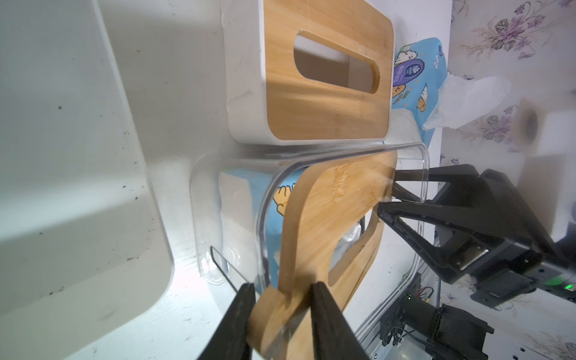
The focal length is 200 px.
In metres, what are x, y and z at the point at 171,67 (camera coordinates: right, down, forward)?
(-0.080, -0.073, 0.143)

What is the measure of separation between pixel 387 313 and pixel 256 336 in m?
0.490

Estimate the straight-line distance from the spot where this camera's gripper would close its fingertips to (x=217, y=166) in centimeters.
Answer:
11.2

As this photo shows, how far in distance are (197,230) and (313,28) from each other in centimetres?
17.2

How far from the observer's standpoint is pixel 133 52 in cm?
13.0

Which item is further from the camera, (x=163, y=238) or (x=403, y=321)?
(x=403, y=321)

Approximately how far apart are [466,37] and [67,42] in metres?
0.807

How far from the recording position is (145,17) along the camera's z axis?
0.131m

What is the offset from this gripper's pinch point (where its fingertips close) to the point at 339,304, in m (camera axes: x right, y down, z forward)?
(0.038, 0.033, 0.046)

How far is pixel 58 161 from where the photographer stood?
0.375ft

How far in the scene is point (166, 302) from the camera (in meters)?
0.160

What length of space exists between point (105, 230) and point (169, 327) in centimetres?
9.1

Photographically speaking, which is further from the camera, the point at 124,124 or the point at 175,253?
the point at 175,253

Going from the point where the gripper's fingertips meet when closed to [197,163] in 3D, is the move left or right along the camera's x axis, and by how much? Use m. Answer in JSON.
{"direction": "left", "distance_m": 0.069}

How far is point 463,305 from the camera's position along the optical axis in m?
0.684

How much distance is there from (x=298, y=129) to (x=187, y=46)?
0.099 m

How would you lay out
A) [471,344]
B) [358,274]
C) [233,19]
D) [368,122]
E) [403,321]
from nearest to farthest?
[233,19] → [358,274] → [368,122] → [471,344] → [403,321]

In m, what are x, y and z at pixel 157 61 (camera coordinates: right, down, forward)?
(-0.087, -0.074, 0.138)

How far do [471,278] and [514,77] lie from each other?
63.1cm

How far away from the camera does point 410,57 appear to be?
0.307 meters

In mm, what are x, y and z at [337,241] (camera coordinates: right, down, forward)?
(27, 31, 103)

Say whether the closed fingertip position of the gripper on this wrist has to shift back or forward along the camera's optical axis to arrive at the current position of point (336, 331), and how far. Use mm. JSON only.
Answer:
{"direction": "back", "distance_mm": 31}

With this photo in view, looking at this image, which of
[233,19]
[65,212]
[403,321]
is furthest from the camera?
[403,321]

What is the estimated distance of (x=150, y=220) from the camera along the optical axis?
14.5 cm

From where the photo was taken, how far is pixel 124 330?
145mm

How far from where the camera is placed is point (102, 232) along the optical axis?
130 mm

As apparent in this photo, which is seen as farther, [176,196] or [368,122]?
[368,122]
